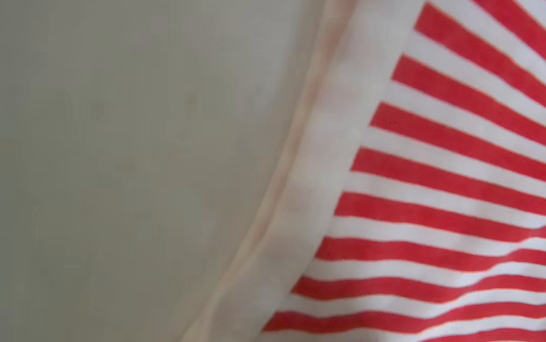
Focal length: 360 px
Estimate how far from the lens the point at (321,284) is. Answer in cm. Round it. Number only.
8
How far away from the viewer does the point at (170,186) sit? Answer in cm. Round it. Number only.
7
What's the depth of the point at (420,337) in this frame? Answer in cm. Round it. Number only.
10
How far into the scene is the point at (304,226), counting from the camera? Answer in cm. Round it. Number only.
8
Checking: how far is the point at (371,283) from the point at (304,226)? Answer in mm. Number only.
25
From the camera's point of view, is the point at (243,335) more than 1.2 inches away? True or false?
True.
